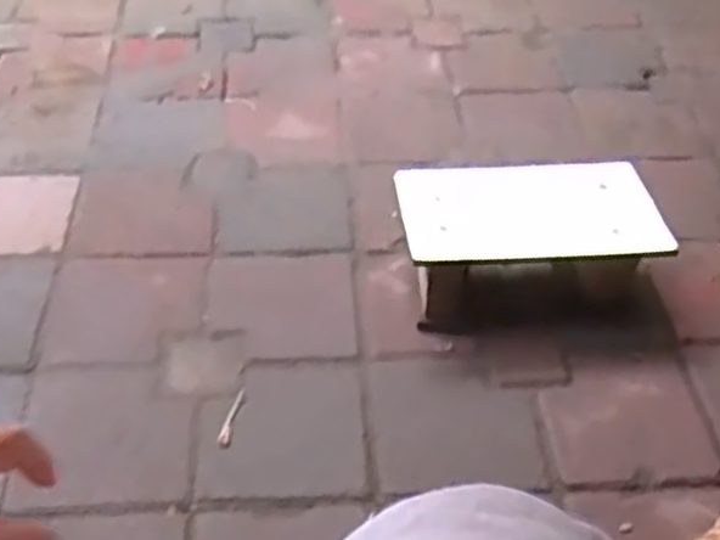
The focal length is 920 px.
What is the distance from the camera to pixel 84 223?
134.6 centimetres

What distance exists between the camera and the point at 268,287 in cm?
127.0

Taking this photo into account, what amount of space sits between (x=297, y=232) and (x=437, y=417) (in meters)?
0.387

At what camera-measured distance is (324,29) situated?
1832 millimetres

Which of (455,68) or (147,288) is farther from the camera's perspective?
(455,68)

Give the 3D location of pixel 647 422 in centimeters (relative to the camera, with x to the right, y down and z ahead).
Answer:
(34.6, 18.4, 111.1)

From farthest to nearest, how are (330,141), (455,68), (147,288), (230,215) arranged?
(455,68), (330,141), (230,215), (147,288)

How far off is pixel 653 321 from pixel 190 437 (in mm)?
616

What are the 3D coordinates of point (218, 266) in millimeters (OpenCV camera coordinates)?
(-199, -4, 1303)

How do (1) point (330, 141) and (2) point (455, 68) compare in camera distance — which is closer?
(1) point (330, 141)

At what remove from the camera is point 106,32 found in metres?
1.785

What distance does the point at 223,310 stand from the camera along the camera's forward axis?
1238 mm

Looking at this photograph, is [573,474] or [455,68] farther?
[455,68]

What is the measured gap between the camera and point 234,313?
123.7 cm

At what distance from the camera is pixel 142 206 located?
1.382m

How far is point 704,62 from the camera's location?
1.777m

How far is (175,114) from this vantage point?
158.5 centimetres

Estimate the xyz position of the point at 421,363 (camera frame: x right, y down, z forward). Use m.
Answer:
(0.077, 0.117, 1.163)

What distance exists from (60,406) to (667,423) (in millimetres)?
730

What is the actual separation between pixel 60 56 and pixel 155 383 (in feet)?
2.735

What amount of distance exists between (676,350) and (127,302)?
2.408 feet

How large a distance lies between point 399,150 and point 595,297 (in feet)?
1.549

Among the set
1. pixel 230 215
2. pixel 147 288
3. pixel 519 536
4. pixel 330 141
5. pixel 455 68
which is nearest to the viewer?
pixel 519 536
